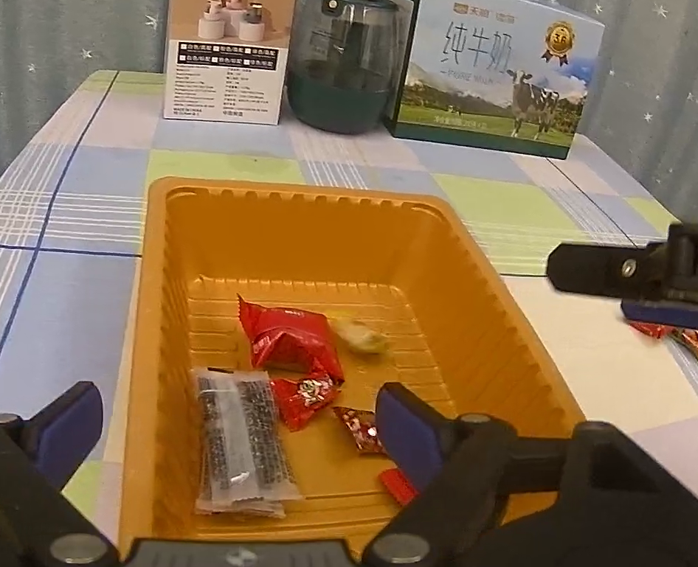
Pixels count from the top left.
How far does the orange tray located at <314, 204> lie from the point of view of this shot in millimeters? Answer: 376 mm.
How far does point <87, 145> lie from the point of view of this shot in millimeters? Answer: 495 mm.
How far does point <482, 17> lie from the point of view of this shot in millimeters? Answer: 594 mm.
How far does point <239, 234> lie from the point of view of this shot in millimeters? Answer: 370 mm.
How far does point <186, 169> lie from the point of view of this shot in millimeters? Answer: 495 mm.
